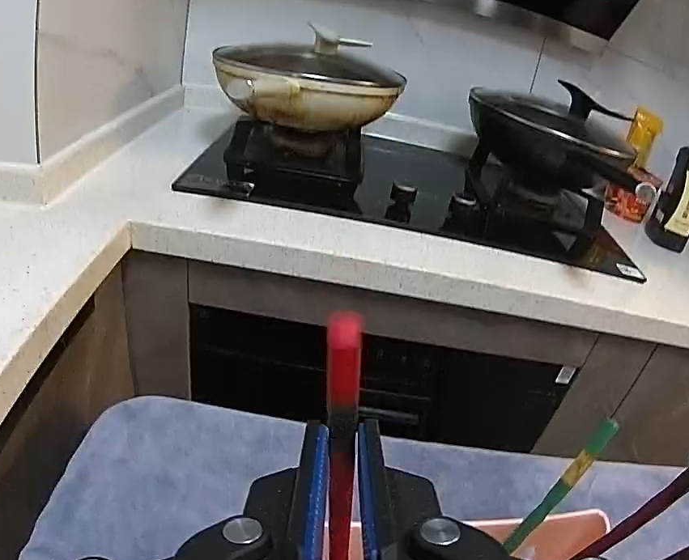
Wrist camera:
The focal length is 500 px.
How far do you reckon the grey-blue cloth at pixel (146,492) is from the green-and-yellow chopstick at pixel (567,484)? -> Around 314 millimeters
dist the speckled white counter at pixel (17,282) to point (511,140)? -> Around 719 millimeters
The grey-blue cloth at pixel (146,492) or the speckled white counter at pixel (17,282), which one's closer? -> The grey-blue cloth
